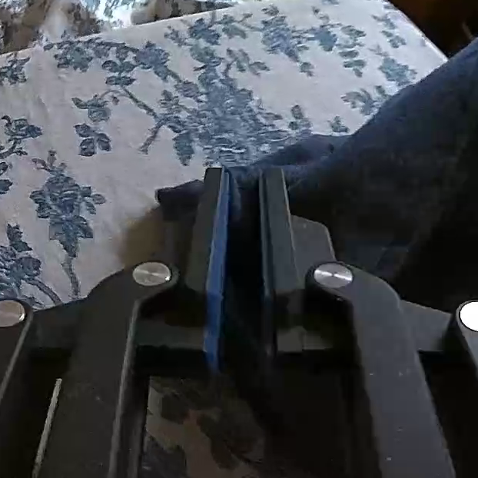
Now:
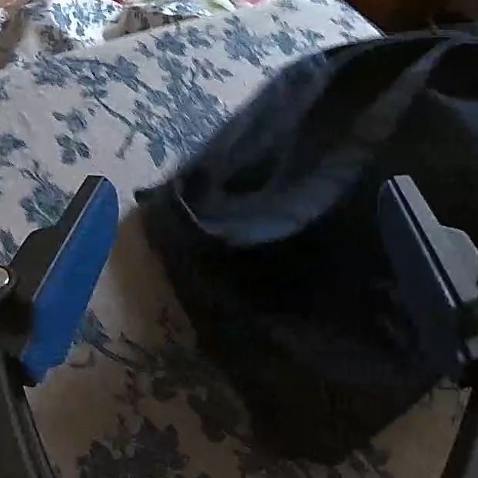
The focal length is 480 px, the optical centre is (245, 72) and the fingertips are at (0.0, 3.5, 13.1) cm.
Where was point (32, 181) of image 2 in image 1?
[46, 173]
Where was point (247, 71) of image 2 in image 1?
[285, 66]
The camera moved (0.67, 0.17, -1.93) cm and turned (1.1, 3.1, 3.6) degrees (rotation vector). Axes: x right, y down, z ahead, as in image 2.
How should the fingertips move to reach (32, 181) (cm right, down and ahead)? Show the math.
Same point in image 1: (46, 173)
Lens distortion: too large to triangulate
Estimated depth: about 20.6 cm
Right of the camera: about -10.0 cm
Down from the camera: about 5.1 cm
Offset = (right, down, depth) - fingertips = (-10.0, 5.1, 20.6) - (0.0, 3.5, 13.1) = (-10.0, 1.6, 7.5) cm
Between the fingers? no
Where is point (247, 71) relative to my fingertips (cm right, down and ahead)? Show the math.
Same point in image 1: (285, 66)
Lens distortion: small
With the camera's turn undone = (285, 66) rotated by (-1.1, -3.1, -3.6) degrees = (259, 74)
Disparity in x = 259 - 247 = 12 px
Pixels from centre = 259 - 245 = 14 px
Depth = (focal length * move right - pixels from centre * move ahead) / disparity = (480 * 0.67 - 14 * (-1.93)) / 12 = (321.6 - (-27.02)) / 12 = 348.62 / 12 = 29.1 cm
Right of the camera = (x - centre x) * depth / focal length = (247 - 245) * 29.1 / 480 = 0.1 cm
Down from the camera = (y - centre y) * depth / focal length = (71 - 72) * 29.1 / 480 = -0.1 cm
Offset = (right, down, depth) - fingertips = (0.1, -0.1, 29.1) - (0.0, 3.5, 13.1) = (0.1, -3.6, 16.0) cm
Between the fingers? no
